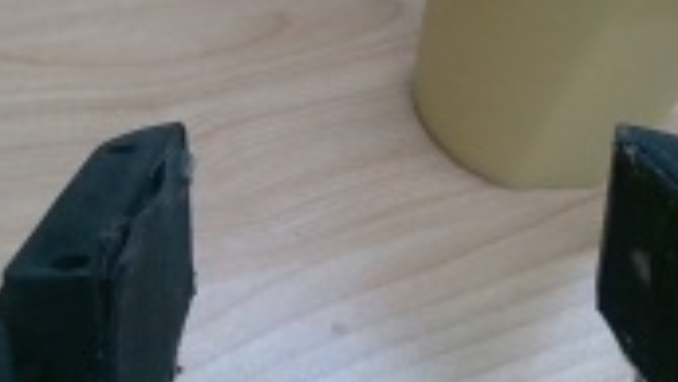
The surface at (96, 285) sits 7.0 cm from the camera.
Relative to the camera, the surface at (545, 202) sits at a depth of 25.1 cm.
Seen from the camera, the surface at (344, 33) lies at a depth of 28.3 cm.
When the surface at (636, 293) and the surface at (301, 332) are compared by camera distance, the farther is the surface at (301, 332).
Judging by eye, the surface at (522, 242) is 24.0 cm from the camera.
